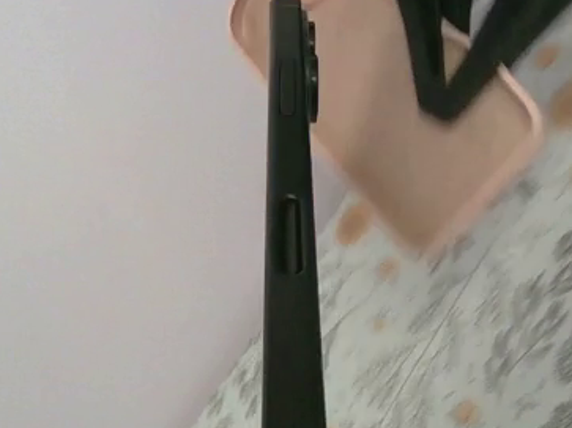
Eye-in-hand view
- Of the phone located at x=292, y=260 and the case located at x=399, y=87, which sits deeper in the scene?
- The case.
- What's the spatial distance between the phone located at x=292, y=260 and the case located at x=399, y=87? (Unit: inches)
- 7.0 inches.
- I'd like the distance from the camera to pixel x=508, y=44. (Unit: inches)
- 8.8 inches.
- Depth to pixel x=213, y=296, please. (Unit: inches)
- 21.1 inches.
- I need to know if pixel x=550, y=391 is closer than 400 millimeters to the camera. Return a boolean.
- True
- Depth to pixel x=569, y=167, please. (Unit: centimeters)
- 37.9 centimeters.
